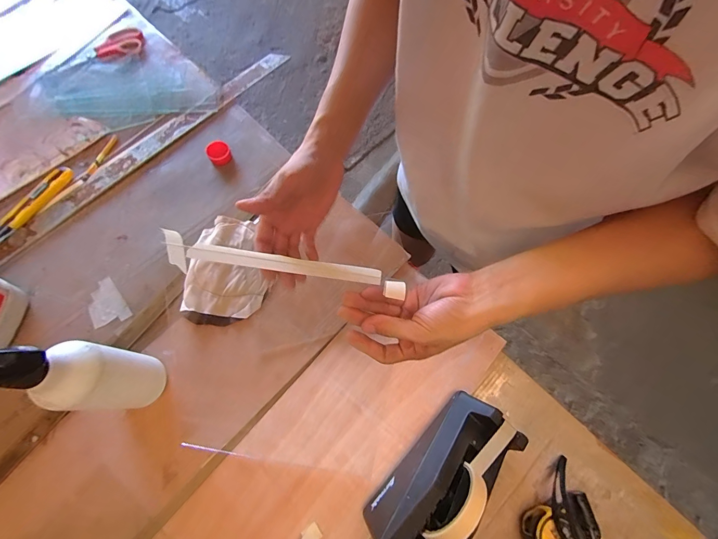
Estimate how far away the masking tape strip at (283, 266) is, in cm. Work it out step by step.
Endpoints: (166, 248), (405, 293)
True size ≈ 24.0 cm
Size in the image = √((405 - 166)² + (293 - 248)²) = 243 px
Focal length ≈ 340 px
Depth = focal length × true size / size in the image = 340 × 24.0 / 243 = 33.6 cm
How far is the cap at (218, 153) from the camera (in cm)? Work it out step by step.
Endpoints: (211, 141), (226, 164)
True size ≈ 4.9 cm
Size in the image = √((226 - 211)² + (164 - 141)²) = 27 px
Depth = focal length × true size / size in the image = 340 × 4.9 / 27 = 61.7 cm
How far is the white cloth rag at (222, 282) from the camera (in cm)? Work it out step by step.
Endpoints: (224, 215), (224, 326)
True size ≈ 17.3 cm
Size in the image = 326 - 215 = 111 px
Depth = focal length × true size / size in the image = 340 × 17.3 / 111 = 53.0 cm
